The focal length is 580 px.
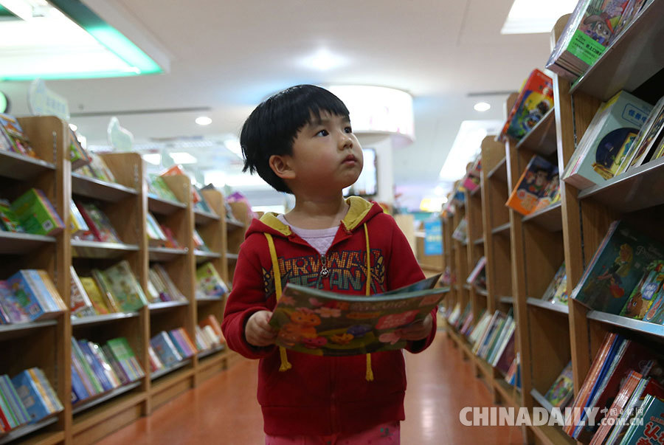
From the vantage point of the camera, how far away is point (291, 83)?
22.6 ft

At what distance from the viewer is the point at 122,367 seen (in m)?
3.60

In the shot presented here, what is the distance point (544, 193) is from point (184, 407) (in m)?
2.73

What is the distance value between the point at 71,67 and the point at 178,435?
13.1 feet

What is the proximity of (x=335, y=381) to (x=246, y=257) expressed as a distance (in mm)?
323

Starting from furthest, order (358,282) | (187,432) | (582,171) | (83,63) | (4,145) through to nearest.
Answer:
(83,63)
(187,432)
(4,145)
(582,171)
(358,282)

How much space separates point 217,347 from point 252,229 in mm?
4534

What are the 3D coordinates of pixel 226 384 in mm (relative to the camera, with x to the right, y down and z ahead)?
(-868, 1331, 4770)

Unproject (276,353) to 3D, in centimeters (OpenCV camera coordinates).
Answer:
(-12, 28, 126)

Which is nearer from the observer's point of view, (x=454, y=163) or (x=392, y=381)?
(x=392, y=381)

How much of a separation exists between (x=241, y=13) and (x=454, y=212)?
3.28 m

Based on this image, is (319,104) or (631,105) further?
(631,105)

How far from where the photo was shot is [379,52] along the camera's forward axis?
5.93 meters

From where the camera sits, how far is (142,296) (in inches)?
149

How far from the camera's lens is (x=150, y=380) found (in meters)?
3.91

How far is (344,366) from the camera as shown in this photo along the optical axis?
1226 mm

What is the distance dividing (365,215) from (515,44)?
5.22 metres

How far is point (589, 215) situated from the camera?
188 cm

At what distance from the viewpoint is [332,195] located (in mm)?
1305

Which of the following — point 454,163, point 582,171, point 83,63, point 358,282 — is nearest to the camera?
point 358,282

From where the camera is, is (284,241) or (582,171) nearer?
(284,241)

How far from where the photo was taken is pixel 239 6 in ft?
15.4

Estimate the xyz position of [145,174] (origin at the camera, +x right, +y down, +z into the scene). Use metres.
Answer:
(-1.28, -0.33, 3.99)
